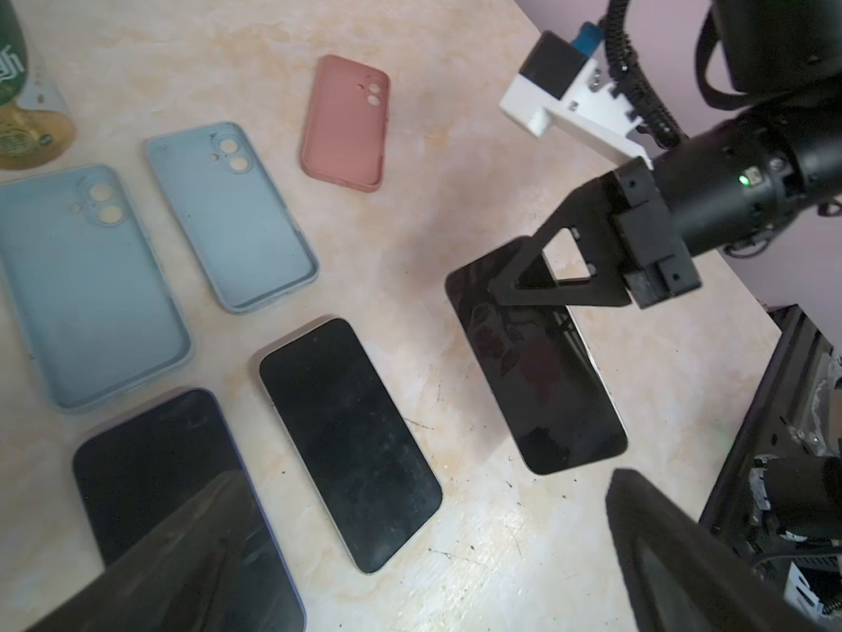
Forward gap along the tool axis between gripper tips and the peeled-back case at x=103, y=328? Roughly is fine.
around 5 inches
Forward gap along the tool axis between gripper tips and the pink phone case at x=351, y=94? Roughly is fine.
around 15 inches
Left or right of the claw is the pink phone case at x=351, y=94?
left
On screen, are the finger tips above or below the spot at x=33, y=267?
below
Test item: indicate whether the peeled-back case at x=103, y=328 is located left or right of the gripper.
left
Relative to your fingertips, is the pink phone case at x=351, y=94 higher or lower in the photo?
higher
